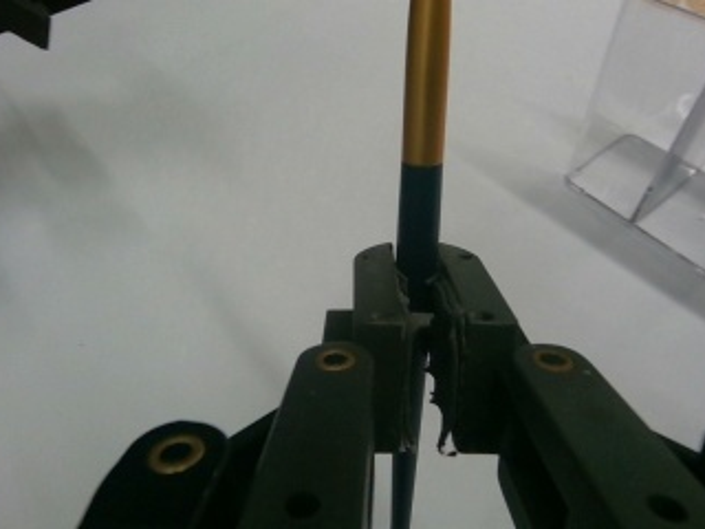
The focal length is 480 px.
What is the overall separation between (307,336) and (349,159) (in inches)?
4.53

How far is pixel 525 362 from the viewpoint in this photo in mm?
71

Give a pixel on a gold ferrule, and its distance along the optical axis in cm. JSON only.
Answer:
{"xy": [428, 76], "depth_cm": 8.2}

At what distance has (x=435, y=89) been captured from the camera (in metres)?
0.083

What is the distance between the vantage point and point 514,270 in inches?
8.94

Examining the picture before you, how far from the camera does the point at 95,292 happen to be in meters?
0.250

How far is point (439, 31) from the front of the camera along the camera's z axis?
0.079 meters

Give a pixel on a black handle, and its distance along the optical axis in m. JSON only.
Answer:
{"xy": [419, 225], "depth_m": 0.093}

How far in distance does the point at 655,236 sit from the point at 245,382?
202 mm

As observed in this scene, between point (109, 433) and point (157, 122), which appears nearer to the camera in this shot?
point (109, 433)

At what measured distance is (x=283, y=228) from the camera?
260 millimetres

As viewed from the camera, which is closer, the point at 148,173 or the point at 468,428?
the point at 468,428

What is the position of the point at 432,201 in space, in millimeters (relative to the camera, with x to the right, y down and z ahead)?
(15, -12, 91)

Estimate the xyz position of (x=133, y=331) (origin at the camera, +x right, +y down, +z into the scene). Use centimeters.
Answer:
(-10.5, 3.2, 23.4)

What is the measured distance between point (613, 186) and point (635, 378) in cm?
9.2

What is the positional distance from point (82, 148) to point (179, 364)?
18.4 centimetres

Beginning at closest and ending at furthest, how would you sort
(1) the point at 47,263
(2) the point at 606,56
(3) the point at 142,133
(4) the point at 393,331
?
1. (4) the point at 393,331
2. (2) the point at 606,56
3. (1) the point at 47,263
4. (3) the point at 142,133

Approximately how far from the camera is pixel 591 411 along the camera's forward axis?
0.060 meters

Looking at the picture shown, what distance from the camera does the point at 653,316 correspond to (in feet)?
0.672
